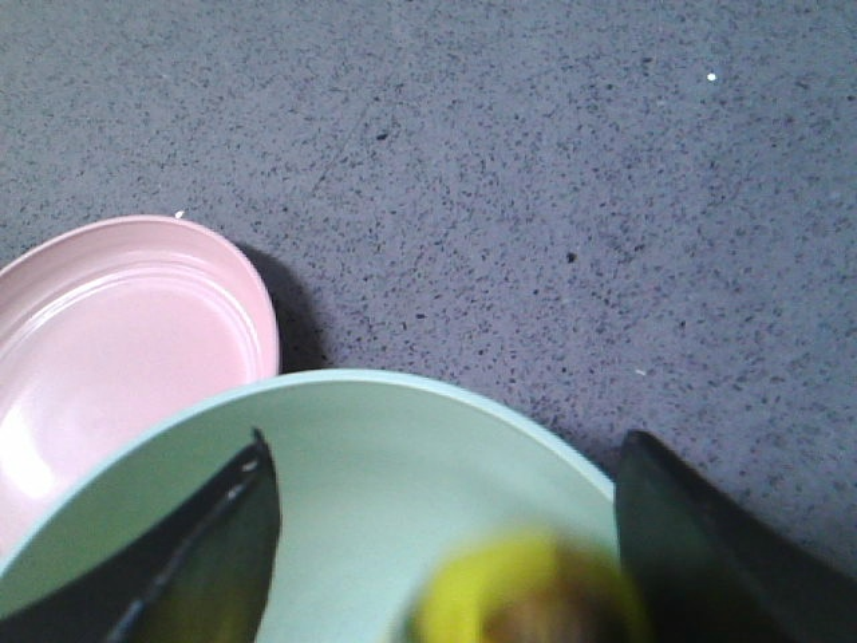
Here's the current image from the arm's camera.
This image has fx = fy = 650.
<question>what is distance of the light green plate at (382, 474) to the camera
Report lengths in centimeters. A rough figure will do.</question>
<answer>20</answer>
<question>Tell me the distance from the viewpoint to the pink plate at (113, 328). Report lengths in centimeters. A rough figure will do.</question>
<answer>32</answer>
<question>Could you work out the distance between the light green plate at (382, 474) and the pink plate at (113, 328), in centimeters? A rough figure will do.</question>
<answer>19</answer>
